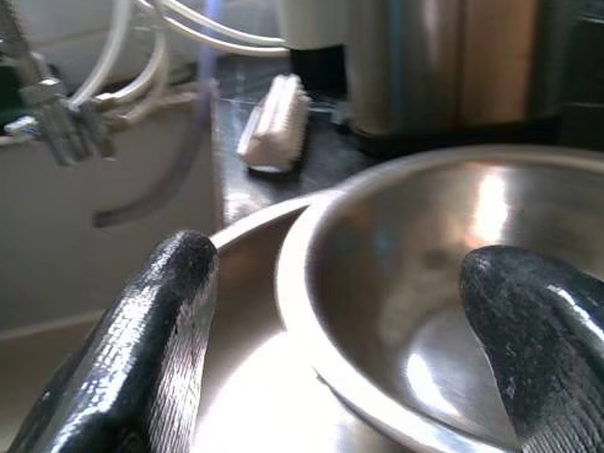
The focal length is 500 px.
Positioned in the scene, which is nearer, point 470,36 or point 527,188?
point 527,188

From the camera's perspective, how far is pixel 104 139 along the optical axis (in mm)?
324

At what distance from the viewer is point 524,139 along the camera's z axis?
0.261 metres

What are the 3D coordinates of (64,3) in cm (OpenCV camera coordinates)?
(-21.0, -19.7, 42.4)

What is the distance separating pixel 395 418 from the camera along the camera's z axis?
97 millimetres

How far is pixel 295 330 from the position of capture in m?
0.121

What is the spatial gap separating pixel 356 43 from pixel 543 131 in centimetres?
10.8

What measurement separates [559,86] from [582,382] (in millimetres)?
235

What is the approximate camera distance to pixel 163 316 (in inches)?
2.60

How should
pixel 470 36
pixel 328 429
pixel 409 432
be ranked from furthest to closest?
pixel 470 36
pixel 328 429
pixel 409 432

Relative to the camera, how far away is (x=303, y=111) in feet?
1.039

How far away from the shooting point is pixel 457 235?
0.167 metres

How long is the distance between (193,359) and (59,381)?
0.022 m

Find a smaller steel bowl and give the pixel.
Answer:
(453, 324)

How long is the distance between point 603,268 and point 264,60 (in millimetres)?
354

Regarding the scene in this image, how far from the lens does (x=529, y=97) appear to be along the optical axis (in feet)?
0.846

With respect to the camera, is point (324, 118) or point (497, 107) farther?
point (324, 118)

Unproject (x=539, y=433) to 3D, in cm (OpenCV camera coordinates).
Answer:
(3.6, 3.2, 7.5)
